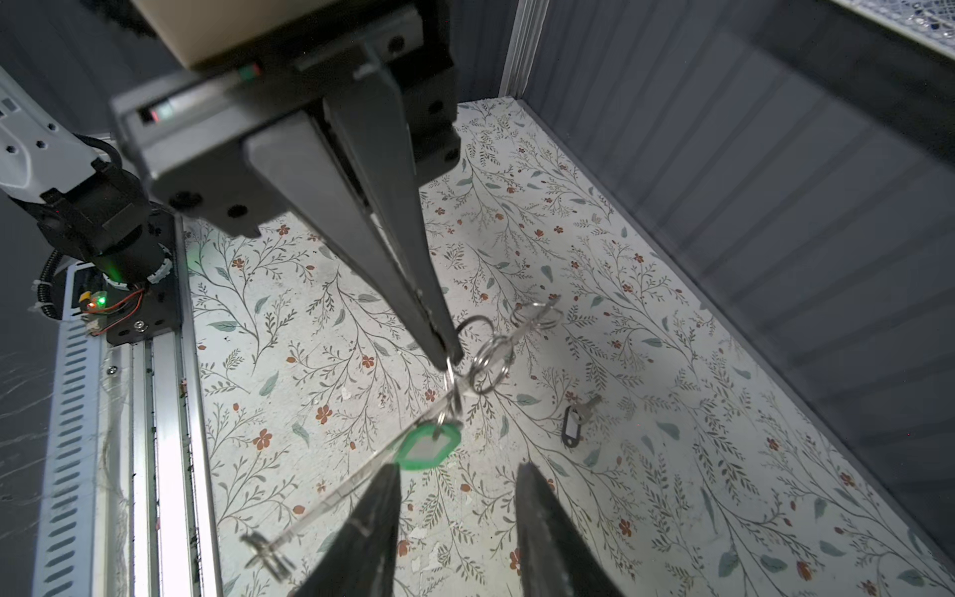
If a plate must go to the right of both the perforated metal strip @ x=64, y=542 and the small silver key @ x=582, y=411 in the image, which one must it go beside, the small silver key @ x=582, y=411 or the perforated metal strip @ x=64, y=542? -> the small silver key
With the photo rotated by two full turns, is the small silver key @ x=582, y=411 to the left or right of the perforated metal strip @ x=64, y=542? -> right
